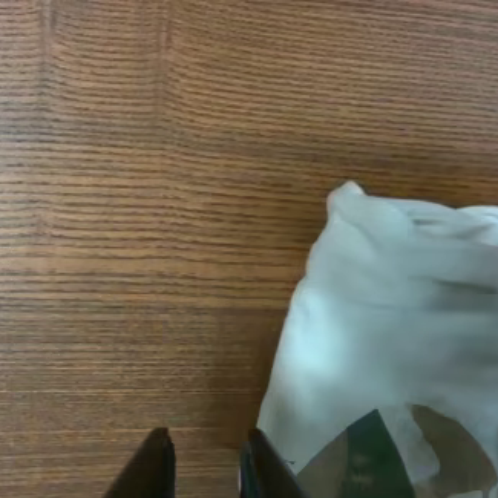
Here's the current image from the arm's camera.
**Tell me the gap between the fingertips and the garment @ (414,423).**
That's about 10.9 centimeters.

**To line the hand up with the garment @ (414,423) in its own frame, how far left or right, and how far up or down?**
Shift 7.2 centimeters to the right and 5.1 centimeters down.

